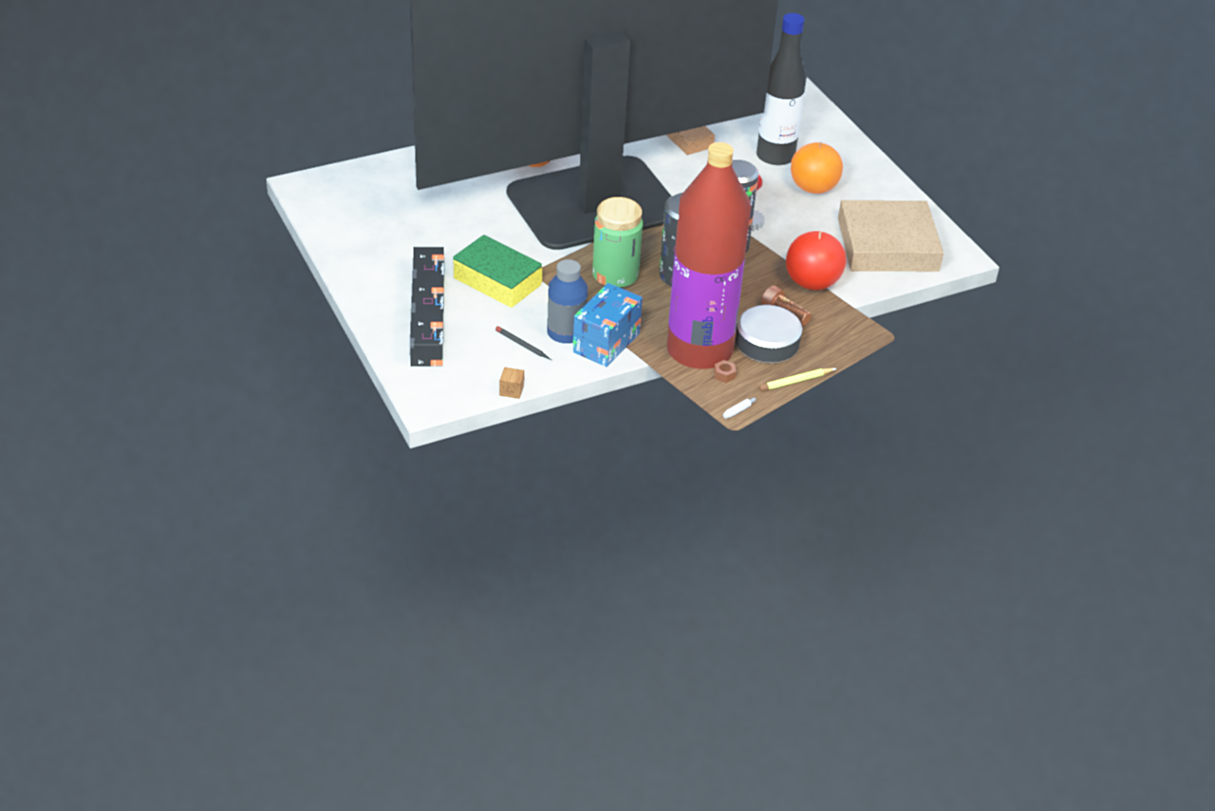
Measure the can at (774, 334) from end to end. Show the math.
Physical span ≈ 8.2 cm
Edge pixels: (737, 329), (800, 338)
Span in the image = √((800 - 737)² + (338 - 329)²) = 64 px
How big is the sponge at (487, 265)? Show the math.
Physical span ≈ 11.7 cm
Edge pixels: (458, 251), (534, 289)
Span in the image = √((534 - 458)² + (289 - 251)²) = 85 px
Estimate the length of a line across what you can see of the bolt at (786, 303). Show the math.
Physical span ≈ 7.1 cm
Edge pixels: (764, 293), (811, 316)
Span in the image = √((811 - 764)² + (316 - 293)²) = 52 px
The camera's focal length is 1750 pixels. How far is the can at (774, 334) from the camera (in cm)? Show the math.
Depth = focal length × physical span / span in the image = 1750 × 8.2 / 64 = 224.2 cm
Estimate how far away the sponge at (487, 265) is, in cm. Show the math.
Depth = focal length × physical span / span in the image = 1750 × 11.7 / 85 = 240.9 cm
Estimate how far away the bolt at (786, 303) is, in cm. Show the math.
Depth = focal length × physical span / span in the image = 1750 × 7.1 / 52 = 238.9 cm
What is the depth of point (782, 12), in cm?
434.2
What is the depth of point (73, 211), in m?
3.607
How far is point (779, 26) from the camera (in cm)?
429.3
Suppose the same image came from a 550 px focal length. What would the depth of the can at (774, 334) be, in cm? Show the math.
Depth = focal length × physical span / span in the image = 550 × 8.2 / 64 = 70.5 cm
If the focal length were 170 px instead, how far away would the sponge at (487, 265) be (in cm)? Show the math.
Depth = focal length × physical span / span in the image = 170 × 11.7 / 85 = 23.4 cm
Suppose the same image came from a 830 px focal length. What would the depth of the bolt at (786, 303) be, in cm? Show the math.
Depth = focal length × physical span / span in the image = 830 × 7.1 / 52 = 113.3 cm
